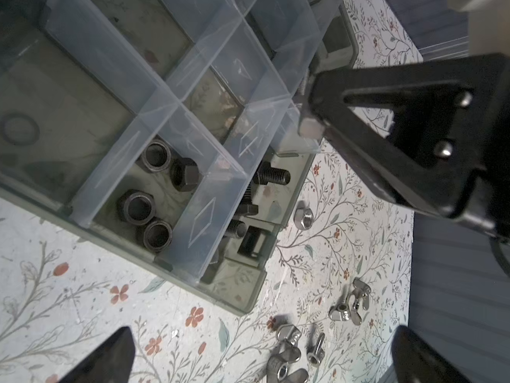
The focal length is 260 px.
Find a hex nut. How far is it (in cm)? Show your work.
Pixel: (186, 176)
Opposite edges: (182, 158), (189, 191)
Apparent span = sqrt((189 - 182)^2 + (191 - 158)^2) = 34 px
Actual span ≈ 2.3 cm
Distance from the camera = focal length * actual span / apparent span = 260 * 2.3 / 34 = 17.6 cm
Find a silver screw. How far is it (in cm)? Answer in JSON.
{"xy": [444, 147], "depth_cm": 11.5}
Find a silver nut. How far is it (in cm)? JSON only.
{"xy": [305, 215], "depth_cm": 31.6}
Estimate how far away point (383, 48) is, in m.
0.482
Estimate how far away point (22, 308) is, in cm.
14.1
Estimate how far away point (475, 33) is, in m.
0.148
